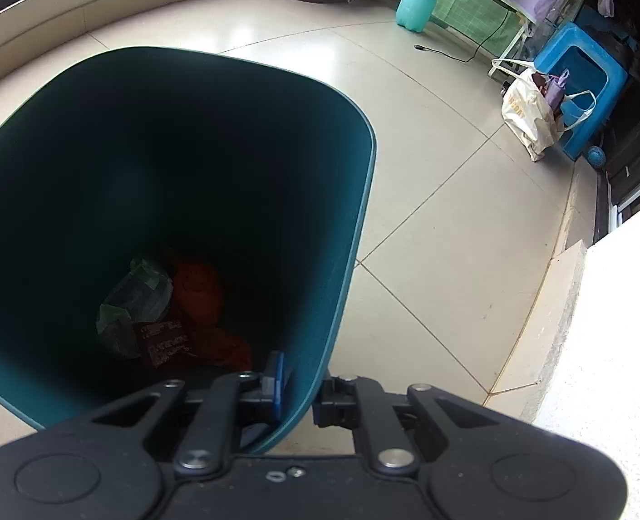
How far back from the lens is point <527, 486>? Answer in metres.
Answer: approximately 0.042 m
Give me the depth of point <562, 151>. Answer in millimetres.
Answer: approximately 899 mm
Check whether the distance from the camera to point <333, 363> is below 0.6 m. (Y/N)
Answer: Y
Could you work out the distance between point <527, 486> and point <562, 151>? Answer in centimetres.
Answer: approximately 125.4 cm
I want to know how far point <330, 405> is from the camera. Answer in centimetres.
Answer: approximately 9.1 cm
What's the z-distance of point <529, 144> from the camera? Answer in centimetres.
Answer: approximately 78.1 cm
